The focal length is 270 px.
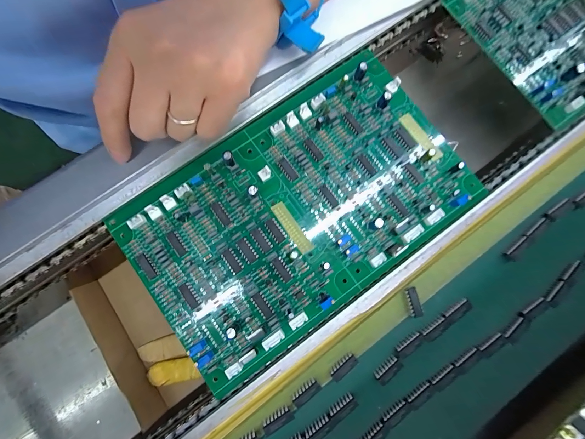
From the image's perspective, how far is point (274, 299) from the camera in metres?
0.189

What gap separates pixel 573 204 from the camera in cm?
18.7

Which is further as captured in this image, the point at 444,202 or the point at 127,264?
the point at 127,264

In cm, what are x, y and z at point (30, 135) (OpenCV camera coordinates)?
(-101.6, -32.5, 103.7)

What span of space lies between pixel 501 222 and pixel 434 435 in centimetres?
15.1

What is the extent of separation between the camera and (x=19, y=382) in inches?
10.89

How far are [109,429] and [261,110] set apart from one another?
345 mm

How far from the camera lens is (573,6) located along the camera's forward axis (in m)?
0.228

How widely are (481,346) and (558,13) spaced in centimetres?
28.3

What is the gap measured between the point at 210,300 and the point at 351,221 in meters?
0.117

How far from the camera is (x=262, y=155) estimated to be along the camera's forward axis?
20.5 cm

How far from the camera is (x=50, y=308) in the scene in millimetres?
286

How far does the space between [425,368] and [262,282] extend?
12.4cm

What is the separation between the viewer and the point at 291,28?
0.604ft

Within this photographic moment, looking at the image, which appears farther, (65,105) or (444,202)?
(444,202)

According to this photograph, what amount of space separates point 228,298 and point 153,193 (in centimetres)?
9.8

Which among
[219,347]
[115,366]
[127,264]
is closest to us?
[219,347]

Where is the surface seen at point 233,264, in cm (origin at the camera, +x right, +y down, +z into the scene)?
(-4.2, 3.2, 19.2)

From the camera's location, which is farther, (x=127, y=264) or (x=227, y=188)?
(x=127, y=264)

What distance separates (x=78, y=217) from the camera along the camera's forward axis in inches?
7.42

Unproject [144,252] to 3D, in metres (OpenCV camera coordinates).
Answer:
(-0.106, 0.023, 0.192)

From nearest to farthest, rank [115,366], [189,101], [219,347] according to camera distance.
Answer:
[189,101] → [219,347] → [115,366]

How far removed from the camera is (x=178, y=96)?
153mm
